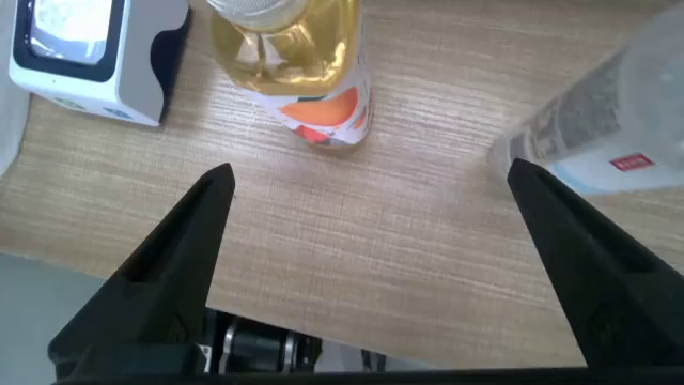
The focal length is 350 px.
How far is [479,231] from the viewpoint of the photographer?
27.1 centimetres

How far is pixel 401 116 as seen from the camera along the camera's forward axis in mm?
285

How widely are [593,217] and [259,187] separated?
0.25 meters

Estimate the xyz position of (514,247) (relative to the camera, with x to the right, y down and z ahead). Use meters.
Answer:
(0.133, 0.043, 0.267)

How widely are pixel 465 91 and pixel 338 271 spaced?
17.7 cm

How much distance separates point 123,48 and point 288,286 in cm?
21.8

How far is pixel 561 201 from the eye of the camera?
0.324 ft

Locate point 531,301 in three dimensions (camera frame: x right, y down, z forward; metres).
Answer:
(0.141, 0.081, 0.257)

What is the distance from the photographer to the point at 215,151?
0.30 metres

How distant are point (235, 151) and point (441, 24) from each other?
20.5 cm

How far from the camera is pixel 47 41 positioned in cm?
26.3

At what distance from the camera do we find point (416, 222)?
0.28 m

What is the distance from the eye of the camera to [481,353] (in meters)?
0.26

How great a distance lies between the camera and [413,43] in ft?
0.95

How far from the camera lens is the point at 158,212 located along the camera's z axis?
0.31 m

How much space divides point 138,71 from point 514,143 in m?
0.28

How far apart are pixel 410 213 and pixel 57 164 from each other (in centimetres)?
33.1

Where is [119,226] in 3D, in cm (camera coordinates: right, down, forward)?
(-20.1, 3.2, 31.5)
